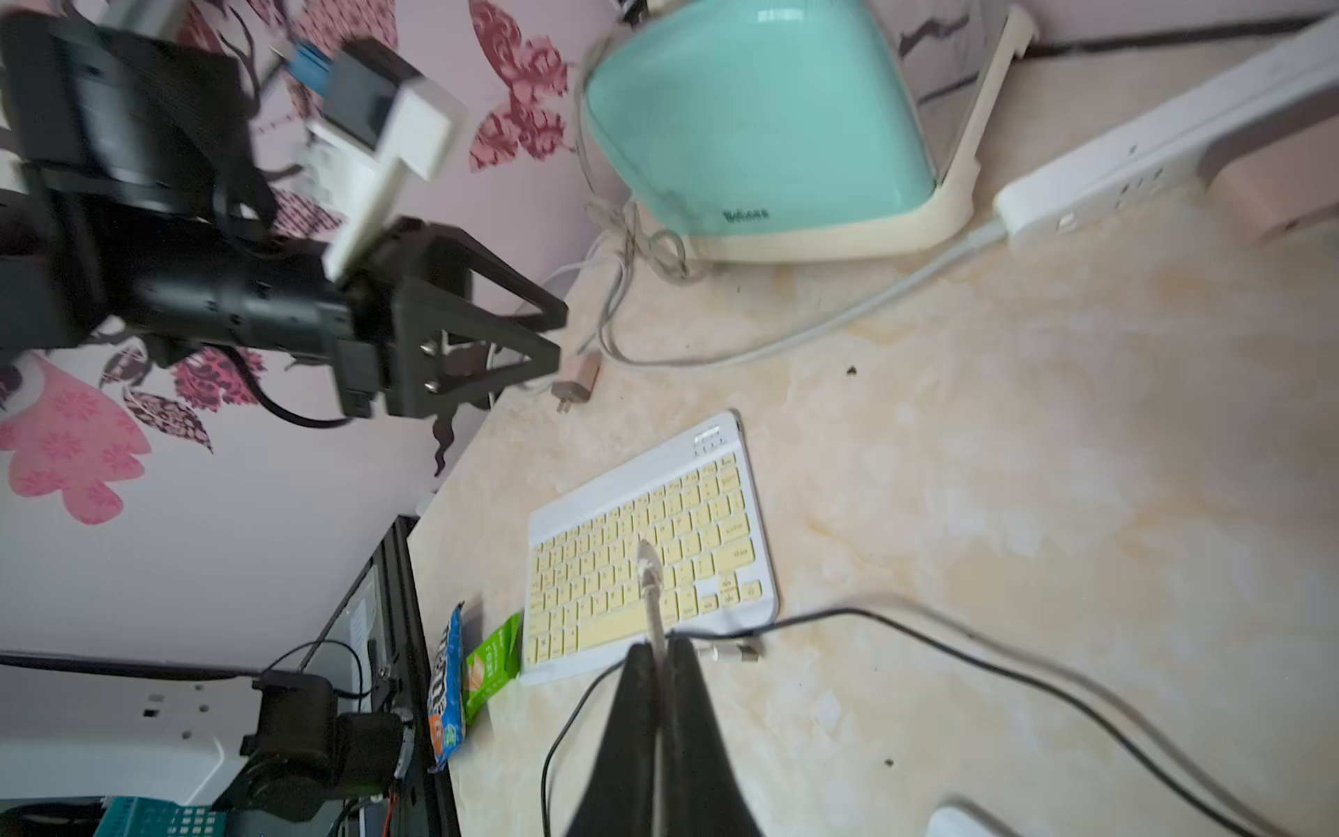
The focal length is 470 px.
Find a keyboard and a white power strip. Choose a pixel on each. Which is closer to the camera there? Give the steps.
Keyboard: pixel (676, 498), depth: about 37.5 cm
White power strip: pixel (1141, 158), depth: about 23.1 cm
Compare the depths: 23.1 < 37.5
Closer to the camera: white power strip
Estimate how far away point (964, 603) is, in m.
0.24
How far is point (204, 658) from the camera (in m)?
0.66
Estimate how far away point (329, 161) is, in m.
0.20
